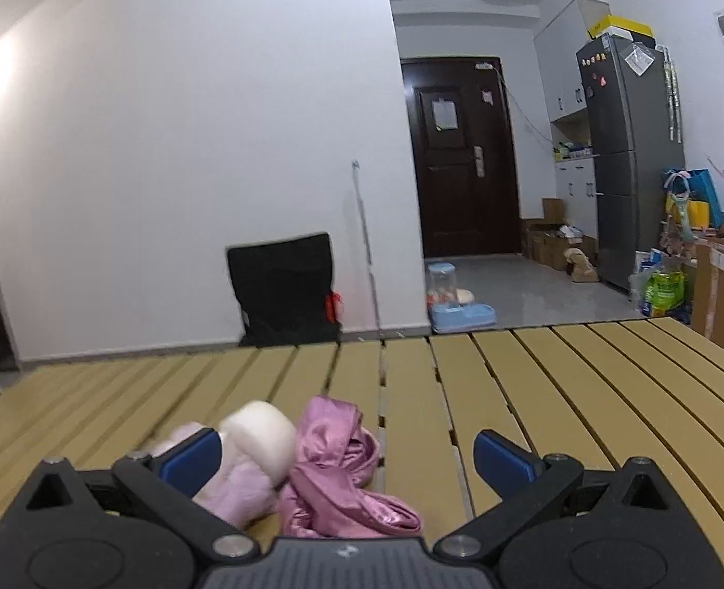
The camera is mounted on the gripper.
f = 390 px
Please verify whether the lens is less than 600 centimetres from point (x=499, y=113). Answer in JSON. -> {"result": true}
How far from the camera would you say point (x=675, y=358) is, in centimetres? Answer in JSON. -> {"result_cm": 35.8}
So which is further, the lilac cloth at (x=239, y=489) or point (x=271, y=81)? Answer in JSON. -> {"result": "point (x=271, y=81)"}
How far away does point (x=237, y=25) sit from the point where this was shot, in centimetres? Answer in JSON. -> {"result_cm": 148.4}
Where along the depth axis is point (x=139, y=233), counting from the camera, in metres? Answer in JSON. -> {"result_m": 1.758}
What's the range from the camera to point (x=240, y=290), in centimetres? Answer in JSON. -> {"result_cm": 127.4}
